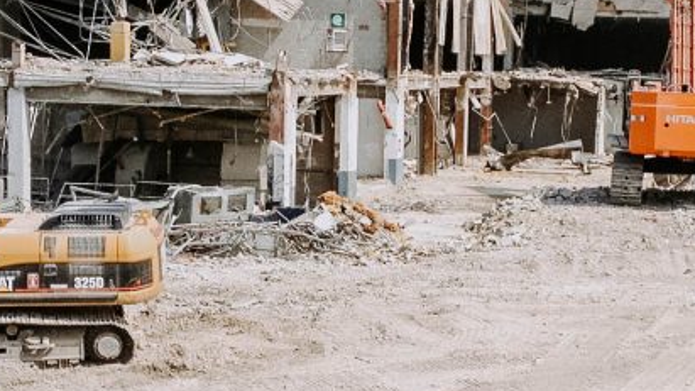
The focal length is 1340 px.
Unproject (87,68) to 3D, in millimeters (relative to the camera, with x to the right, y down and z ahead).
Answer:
(-4387, -2155, 23461)

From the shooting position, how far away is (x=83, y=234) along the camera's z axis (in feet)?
42.4

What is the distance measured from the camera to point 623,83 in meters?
40.9

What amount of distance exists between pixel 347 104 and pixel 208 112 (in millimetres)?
2635

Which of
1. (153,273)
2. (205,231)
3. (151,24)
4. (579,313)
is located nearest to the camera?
(153,273)

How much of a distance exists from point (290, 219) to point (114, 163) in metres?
7.19

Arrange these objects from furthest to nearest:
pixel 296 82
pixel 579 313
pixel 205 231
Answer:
pixel 296 82
pixel 205 231
pixel 579 313

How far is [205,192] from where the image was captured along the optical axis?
70.3ft

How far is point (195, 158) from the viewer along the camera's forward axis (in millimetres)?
26665

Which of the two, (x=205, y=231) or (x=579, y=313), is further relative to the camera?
(x=205, y=231)

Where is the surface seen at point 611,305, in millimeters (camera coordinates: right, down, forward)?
(3286, 1374, 16537)

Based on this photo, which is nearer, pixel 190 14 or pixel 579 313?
pixel 579 313

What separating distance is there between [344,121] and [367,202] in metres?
2.40

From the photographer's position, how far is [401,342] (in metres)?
14.4

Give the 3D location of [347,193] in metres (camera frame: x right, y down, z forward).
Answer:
(0.01, -0.03, 25.85)

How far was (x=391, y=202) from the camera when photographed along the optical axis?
90.7 feet

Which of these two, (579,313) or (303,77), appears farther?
(303,77)

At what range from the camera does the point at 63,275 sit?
12.9 meters

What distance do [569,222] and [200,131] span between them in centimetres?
812

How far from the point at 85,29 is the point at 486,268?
13.8 meters

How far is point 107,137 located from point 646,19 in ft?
78.3

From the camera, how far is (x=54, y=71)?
76.0 feet

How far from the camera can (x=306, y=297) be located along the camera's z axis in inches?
664
